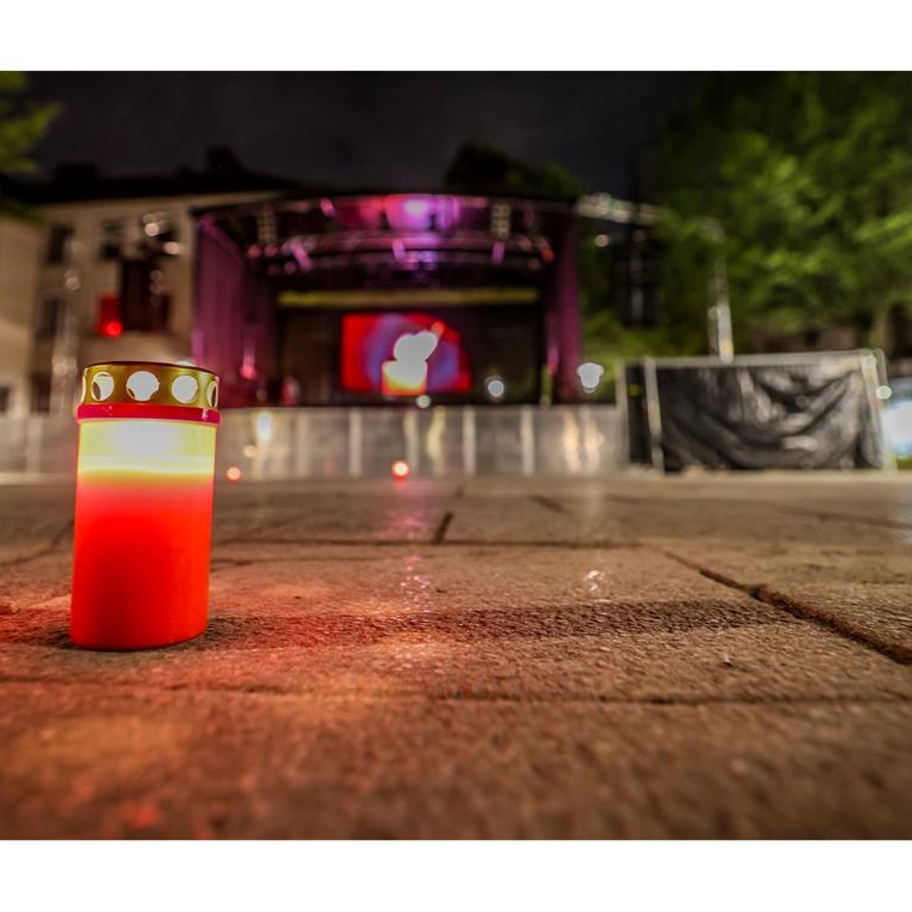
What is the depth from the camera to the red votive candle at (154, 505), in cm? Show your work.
Opposite edges: (148, 362), (137, 650)
Real size across the line of sight ≈ 34.3 cm
Size in the image = √((148 − 137)² + (650 − 362)²) = 288 px
Focal length ≈ 550 px
Distance = focal length × real size / size in the image = 550 × 34.3 / 288 = 65.5 cm
